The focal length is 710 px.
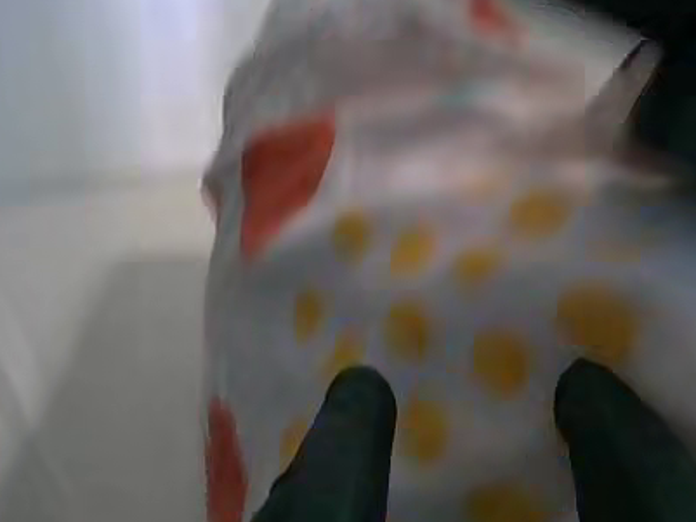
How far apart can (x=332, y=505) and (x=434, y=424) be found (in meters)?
0.052

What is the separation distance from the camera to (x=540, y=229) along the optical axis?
0.134 meters

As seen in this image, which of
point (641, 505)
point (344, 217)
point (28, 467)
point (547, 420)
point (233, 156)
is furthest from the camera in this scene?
point (28, 467)

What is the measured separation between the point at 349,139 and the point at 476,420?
11.2 centimetres

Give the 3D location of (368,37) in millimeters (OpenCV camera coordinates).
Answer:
(7, -74, 240)

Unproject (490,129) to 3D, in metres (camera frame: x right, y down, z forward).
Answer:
(0.036, -0.033, 0.179)

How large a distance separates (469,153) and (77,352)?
492mm

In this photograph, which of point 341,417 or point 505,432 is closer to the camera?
point 341,417

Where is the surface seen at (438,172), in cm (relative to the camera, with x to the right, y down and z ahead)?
(2.1, -2.1, 16.9)

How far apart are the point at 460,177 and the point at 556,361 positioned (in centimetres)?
6.5

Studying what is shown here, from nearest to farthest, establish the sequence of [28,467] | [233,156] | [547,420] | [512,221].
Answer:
[547,420]
[512,221]
[233,156]
[28,467]

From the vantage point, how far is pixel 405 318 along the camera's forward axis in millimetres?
140

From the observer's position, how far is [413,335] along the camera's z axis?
0.443 feet

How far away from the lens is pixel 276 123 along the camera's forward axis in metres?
0.245

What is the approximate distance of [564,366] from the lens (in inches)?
4.14

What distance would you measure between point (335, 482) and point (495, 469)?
0.042m

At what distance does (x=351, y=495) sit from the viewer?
0.073m

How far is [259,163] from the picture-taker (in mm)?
240

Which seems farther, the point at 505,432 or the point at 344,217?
the point at 344,217

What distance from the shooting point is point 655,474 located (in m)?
0.072

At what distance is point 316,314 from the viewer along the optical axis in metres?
0.174

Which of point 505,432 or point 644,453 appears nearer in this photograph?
point 644,453

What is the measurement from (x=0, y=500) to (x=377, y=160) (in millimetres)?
391
